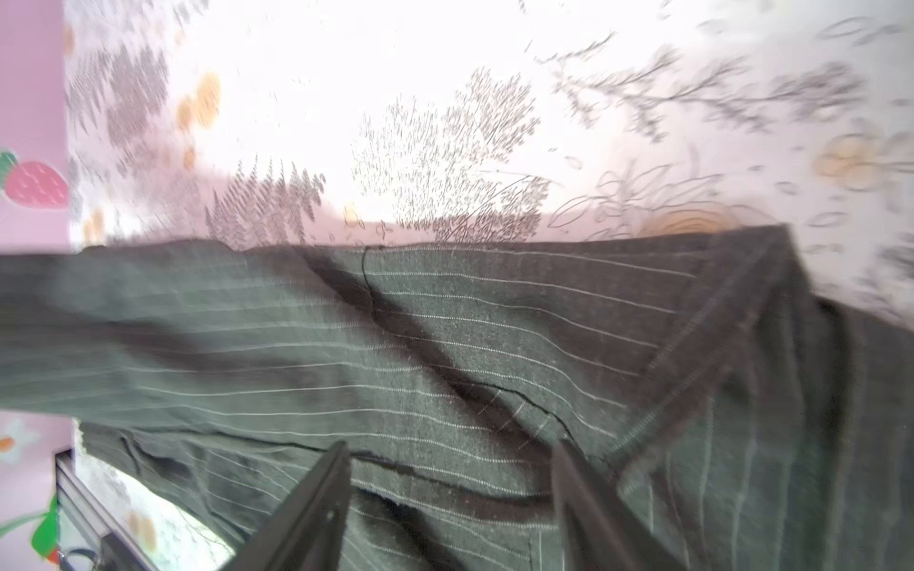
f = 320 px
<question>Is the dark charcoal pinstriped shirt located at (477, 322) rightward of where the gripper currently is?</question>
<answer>Yes</answer>
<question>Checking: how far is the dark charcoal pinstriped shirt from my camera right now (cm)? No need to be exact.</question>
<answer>Somewhere near 15 centimetres.</answer>
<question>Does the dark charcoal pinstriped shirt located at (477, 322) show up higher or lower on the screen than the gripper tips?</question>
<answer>In the picture, the dark charcoal pinstriped shirt located at (477, 322) appears higher than the gripper tips.</answer>
